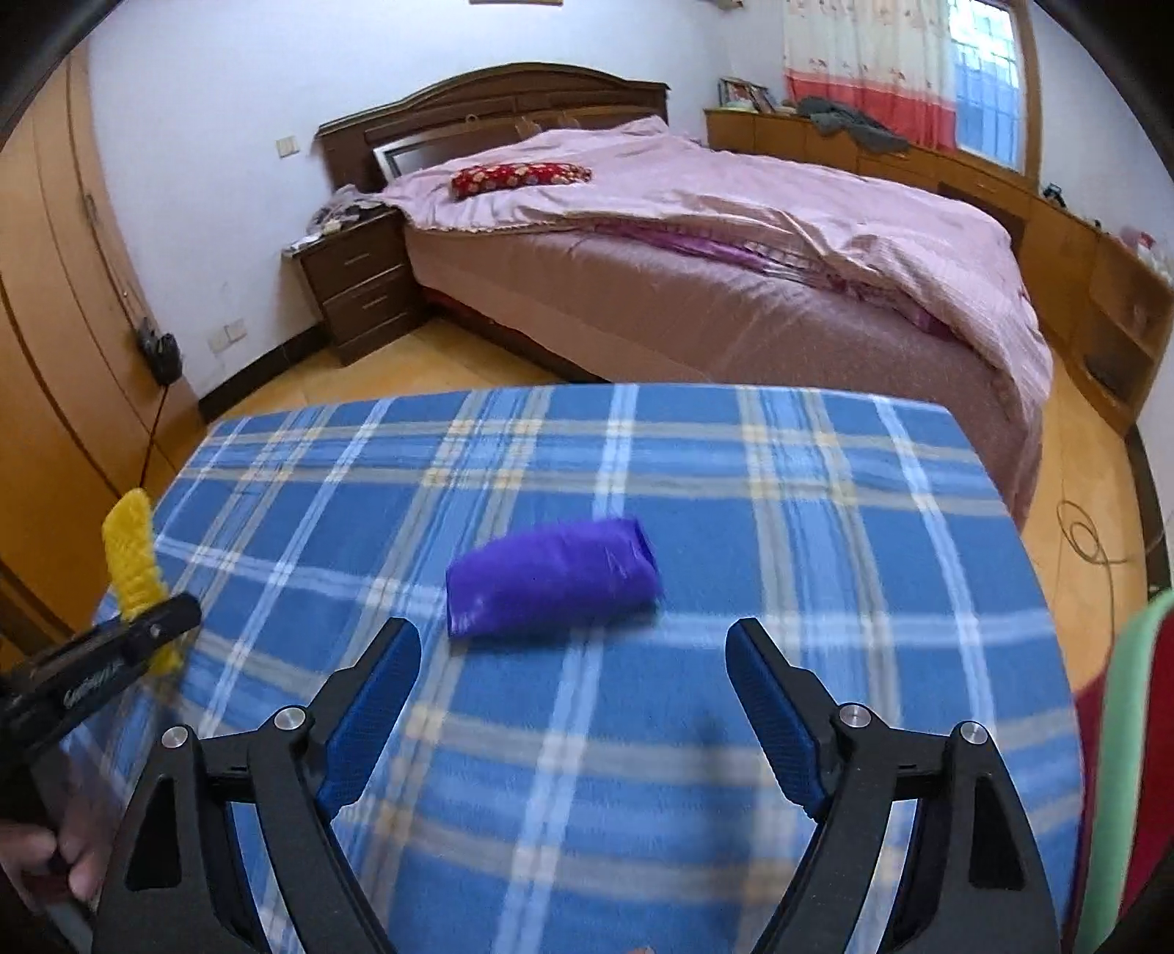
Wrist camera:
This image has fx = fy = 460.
What's the purple bag's width, in inches? Answer: approx. 1.4 inches
What's the camera's distance to the purple bag, in inches? Answer: approx. 5.5 inches
How long is it, the purple bag, in inches? Answer: approx. 2.7 inches
